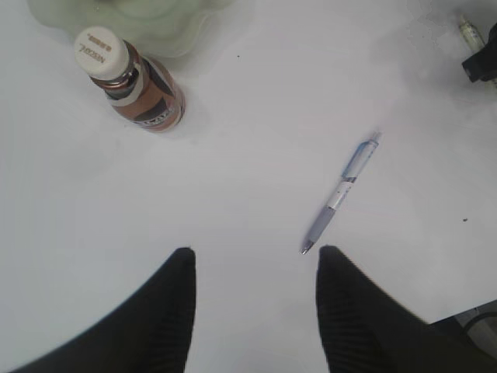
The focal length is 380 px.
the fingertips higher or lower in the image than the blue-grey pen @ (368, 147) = lower
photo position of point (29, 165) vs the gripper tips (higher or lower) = higher
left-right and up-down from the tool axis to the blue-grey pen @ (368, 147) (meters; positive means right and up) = [+0.12, -0.04]
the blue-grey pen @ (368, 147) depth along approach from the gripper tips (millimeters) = 281
